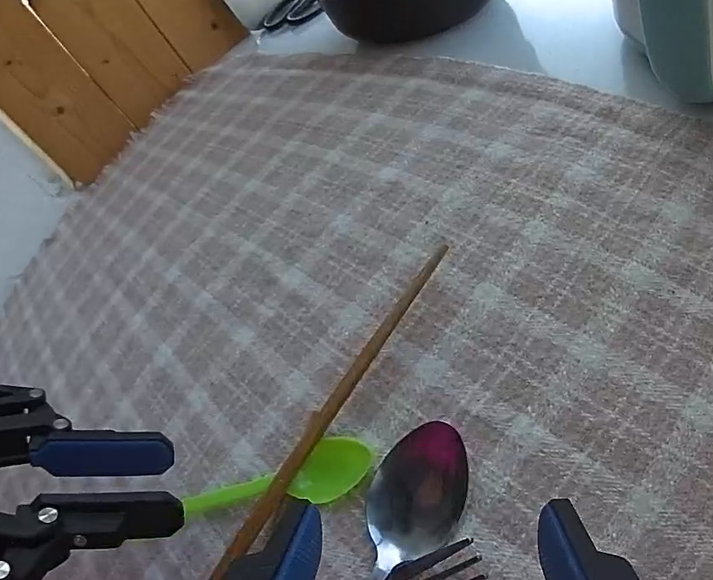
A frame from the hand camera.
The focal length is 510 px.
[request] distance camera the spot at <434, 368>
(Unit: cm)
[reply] ~19.8 centimeters
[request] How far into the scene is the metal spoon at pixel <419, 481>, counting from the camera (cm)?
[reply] ~16.5 centimeters
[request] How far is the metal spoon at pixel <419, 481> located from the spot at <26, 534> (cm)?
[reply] ~13.4 centimeters
